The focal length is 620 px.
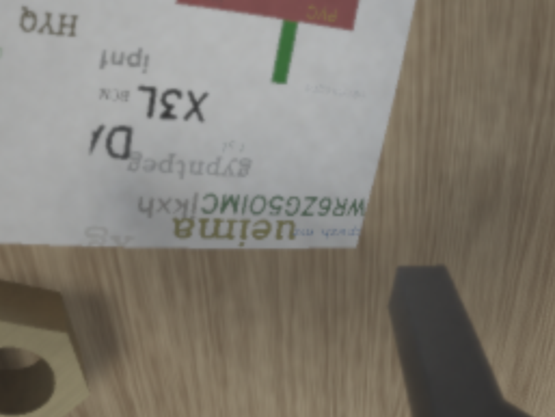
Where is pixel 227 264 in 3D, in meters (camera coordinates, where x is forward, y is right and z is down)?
(0.183, -0.015, 0.017)

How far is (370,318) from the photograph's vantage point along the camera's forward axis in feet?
0.709

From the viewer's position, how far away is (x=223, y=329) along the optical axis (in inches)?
7.59

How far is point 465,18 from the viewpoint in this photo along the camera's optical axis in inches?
7.07

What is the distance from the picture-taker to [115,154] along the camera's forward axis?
0.510 feet

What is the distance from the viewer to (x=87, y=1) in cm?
13.6

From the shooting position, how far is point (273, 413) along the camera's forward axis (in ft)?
0.716

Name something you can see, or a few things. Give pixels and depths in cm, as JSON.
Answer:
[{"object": "nut", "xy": [24, 387], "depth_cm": 16.4}]

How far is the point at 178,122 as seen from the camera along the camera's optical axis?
158 mm

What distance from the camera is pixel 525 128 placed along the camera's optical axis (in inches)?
8.22
